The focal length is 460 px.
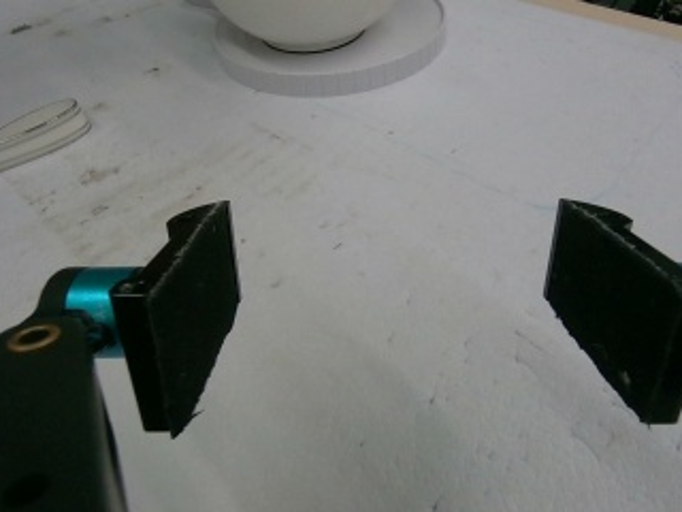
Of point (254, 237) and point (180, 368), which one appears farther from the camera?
point (254, 237)

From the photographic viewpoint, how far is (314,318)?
0.184m

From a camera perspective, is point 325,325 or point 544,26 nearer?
point 325,325

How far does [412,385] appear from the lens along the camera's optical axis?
16.3cm

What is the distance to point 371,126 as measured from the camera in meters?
0.267

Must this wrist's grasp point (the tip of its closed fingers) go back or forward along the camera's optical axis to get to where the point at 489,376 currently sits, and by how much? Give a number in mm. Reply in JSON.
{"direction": "forward", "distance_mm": 50}

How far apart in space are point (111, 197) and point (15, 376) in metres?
0.202

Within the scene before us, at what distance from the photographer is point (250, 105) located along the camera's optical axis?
0.959 ft

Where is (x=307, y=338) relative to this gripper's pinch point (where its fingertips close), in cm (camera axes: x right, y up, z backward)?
(-2.5, -2.5, -6.7)

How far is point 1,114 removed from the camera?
0.311m

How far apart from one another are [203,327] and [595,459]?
0.416 feet

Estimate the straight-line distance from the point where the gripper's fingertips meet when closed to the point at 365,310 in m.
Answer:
0.075

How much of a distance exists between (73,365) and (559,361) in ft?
0.503

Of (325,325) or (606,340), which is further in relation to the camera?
(325,325)

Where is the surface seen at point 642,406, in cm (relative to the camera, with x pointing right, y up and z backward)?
(5.1, -2.5, -7.6)

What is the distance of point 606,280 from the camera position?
0.086 metres

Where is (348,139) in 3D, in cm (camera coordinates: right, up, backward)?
(0.4, 6.5, -26.1)

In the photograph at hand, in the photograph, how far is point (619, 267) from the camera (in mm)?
82

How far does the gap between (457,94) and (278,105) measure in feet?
0.364

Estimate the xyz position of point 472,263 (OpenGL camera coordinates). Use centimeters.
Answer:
(5.6, -0.3, -19.6)

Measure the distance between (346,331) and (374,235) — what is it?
51mm

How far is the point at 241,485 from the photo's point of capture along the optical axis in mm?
146

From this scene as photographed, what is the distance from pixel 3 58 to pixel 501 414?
0.436 m

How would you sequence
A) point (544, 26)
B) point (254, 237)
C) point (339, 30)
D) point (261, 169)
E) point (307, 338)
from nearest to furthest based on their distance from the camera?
1. point (307, 338)
2. point (254, 237)
3. point (261, 169)
4. point (339, 30)
5. point (544, 26)

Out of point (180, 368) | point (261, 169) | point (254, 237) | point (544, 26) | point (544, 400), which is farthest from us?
point (544, 26)

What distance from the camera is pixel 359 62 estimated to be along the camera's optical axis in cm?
28.9

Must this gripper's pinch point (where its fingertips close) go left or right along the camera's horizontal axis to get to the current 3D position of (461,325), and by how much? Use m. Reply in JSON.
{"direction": "right", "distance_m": 0.034}
